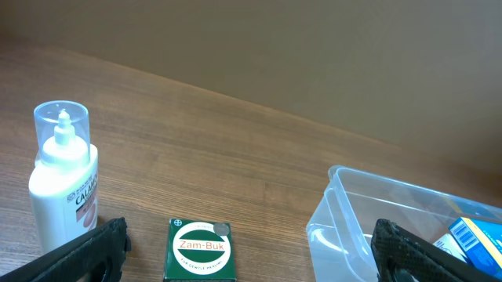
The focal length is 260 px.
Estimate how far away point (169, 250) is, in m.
0.23
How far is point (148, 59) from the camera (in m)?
0.57
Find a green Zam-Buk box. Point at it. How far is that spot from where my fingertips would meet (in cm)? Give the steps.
Where the fingertips would meet: pixel (249, 231), depth ≈ 9.5 cm
Green Zam-Buk box: pixel (199, 253), depth ≈ 23.6 cm
Ahead = object depth - fingertip depth = 23.6 - 9.5 = 14.1 cm
Right of the fingertips ≈ -4.8 cm
Down from the fingertips ≈ 7.0 cm
Straight-line distance = √(ahead² + right² + down²) = √(14.1² + (-4.8)² + 7.0²) = 16.5 cm
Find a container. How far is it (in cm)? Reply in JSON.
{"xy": [366, 197], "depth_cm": 31.8}
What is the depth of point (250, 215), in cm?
33.0
